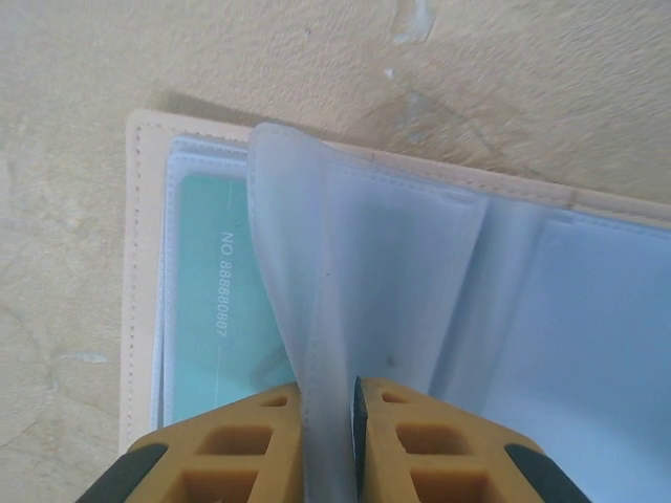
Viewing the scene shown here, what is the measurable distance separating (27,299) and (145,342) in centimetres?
4.4

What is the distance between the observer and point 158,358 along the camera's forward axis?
11.5 centimetres

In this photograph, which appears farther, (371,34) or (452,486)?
(371,34)

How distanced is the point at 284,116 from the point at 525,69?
0.175 ft

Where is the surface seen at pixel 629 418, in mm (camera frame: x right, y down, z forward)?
(64, 36, 88)

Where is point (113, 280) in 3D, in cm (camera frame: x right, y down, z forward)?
(-6.4, 0.9, 11.9)

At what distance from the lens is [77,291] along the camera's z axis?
12.3 centimetres

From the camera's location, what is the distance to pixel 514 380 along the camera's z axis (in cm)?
9.2

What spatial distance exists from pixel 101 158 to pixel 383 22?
3.19 inches

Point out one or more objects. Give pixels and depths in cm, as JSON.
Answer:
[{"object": "teal card", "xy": [215, 315], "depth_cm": 10.2}, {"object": "card holder", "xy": [545, 315], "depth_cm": 8.7}]

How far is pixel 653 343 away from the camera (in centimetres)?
8.4

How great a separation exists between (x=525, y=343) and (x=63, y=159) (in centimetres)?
12.8

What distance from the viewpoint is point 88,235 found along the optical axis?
11.8cm

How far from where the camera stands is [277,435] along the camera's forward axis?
6.7cm

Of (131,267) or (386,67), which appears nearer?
(386,67)

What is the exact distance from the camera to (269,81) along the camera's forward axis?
0.317ft

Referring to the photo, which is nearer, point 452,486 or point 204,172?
point 452,486

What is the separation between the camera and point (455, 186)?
0.290 feet
